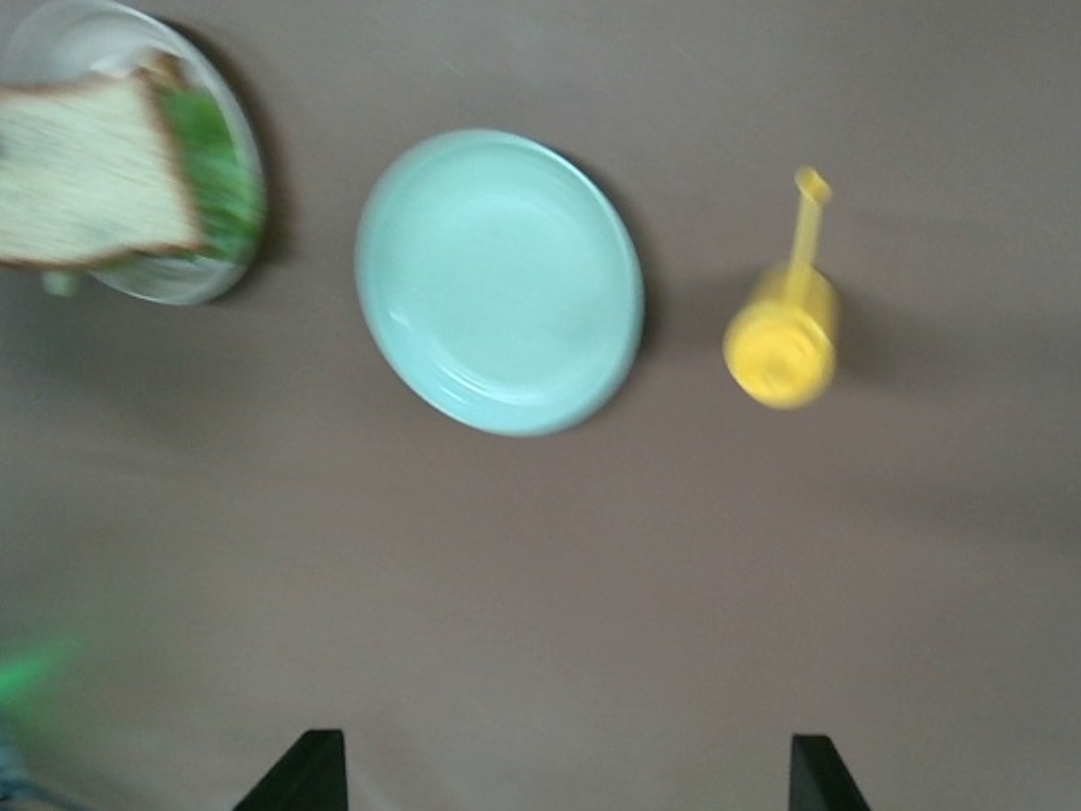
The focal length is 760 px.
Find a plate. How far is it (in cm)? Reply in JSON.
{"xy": [495, 264], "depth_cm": 52.1}
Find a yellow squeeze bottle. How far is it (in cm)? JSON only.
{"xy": [779, 342], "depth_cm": 35.2}
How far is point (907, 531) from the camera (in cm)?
52.4
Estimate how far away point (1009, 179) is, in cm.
42.7
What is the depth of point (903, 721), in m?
0.585
